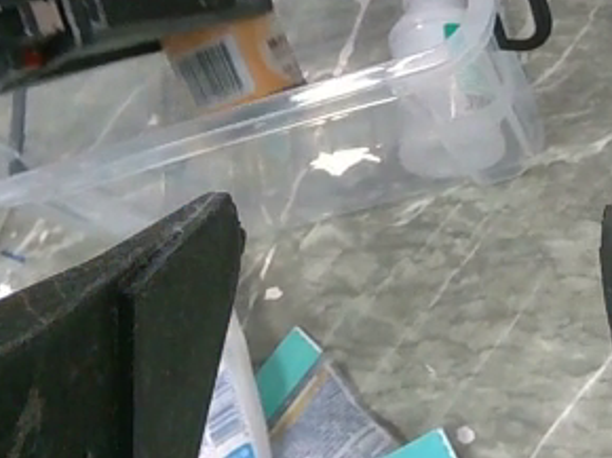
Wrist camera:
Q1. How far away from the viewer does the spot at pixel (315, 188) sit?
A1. 372mm

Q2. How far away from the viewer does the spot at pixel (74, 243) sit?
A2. 460mm

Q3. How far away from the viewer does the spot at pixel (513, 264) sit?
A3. 355mm

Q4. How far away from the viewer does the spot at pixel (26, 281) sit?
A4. 462mm

